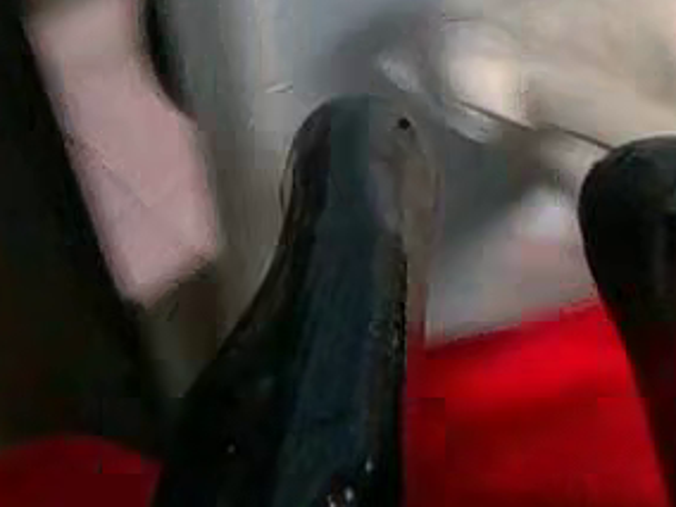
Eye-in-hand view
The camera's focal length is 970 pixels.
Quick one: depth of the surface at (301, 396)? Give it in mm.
approx. 62 mm
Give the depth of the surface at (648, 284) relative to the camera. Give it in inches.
approx. 3.3 in
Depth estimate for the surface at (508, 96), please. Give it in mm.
approx. 199 mm
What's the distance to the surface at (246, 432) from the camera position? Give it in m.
approx. 0.063 m
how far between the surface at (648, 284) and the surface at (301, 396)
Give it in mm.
approx. 37 mm
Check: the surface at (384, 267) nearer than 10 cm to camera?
yep
